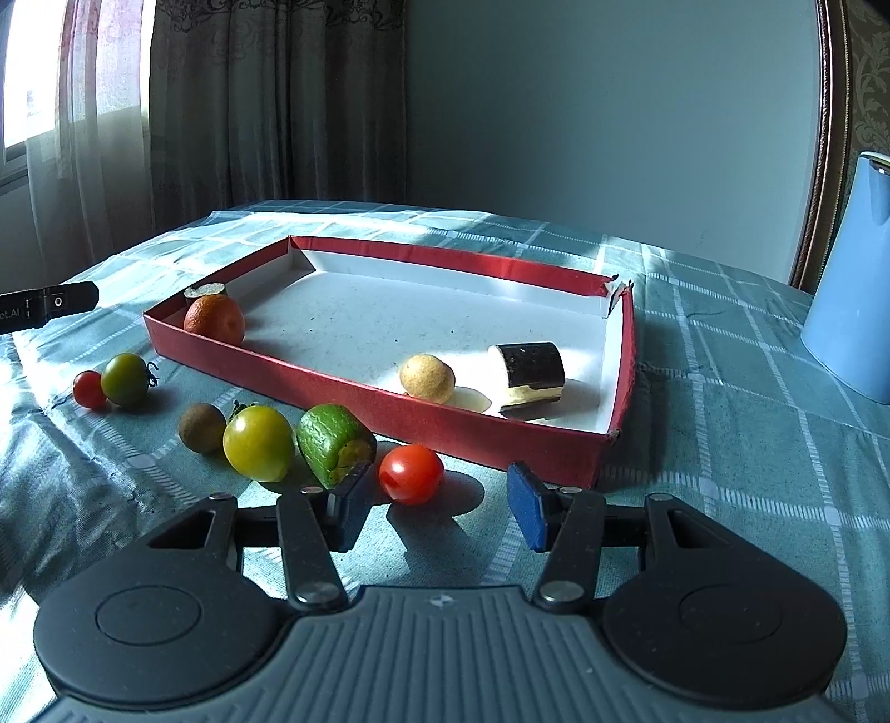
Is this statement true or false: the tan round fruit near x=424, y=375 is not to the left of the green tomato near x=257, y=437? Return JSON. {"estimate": "true"}
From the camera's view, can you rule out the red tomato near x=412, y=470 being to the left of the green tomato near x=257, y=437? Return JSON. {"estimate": "yes"}
